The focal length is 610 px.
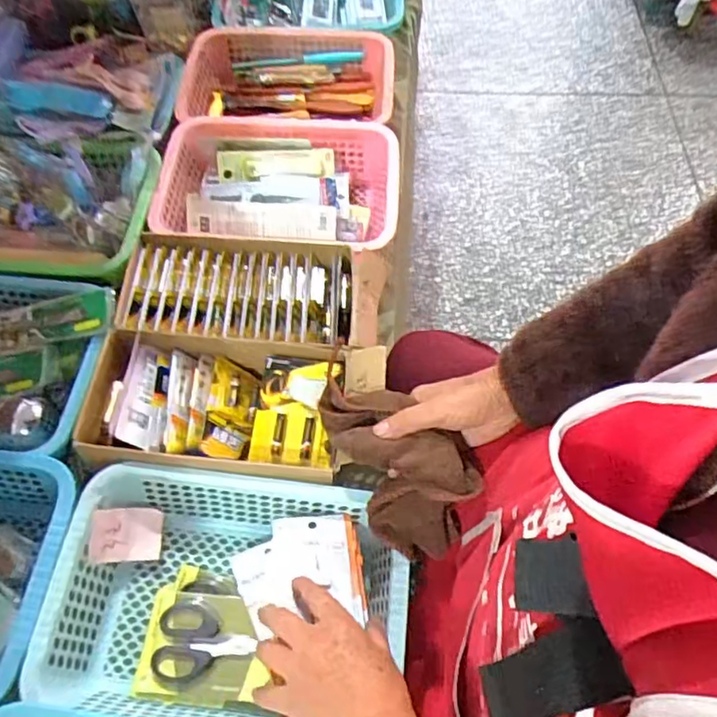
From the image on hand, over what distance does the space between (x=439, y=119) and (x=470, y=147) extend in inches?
4.58

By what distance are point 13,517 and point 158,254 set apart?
0.32 m

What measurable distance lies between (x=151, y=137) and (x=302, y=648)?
655 millimetres

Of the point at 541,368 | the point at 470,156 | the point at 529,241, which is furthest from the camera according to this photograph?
the point at 470,156

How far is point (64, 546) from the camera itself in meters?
0.54

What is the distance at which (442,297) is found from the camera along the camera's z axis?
4.249ft

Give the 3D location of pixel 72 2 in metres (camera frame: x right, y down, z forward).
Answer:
(-0.427, -0.531, 0.903)

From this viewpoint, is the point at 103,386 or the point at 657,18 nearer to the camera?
the point at 103,386

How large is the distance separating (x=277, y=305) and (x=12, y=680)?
41.6 centimetres

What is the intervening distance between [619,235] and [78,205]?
1.13 m

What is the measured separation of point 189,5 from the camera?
3.061 ft

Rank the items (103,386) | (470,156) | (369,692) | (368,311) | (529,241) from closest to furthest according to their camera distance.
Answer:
(369,692) < (103,386) < (368,311) < (529,241) < (470,156)

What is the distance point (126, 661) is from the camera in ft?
1.85

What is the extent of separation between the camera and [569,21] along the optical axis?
184.5cm

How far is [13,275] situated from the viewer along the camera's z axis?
27.75 inches

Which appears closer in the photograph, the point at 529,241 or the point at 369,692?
the point at 369,692

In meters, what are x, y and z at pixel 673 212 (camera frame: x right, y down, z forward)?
(0.727, -0.338, 1.396)

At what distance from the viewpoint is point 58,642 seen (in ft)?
1.70

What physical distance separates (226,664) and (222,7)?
0.94 metres

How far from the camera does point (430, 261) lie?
1.34 m

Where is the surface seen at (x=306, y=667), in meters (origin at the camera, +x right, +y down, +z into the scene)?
(-0.038, 0.224, 0.440)

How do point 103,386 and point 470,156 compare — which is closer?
point 103,386

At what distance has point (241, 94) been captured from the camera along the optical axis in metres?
0.93
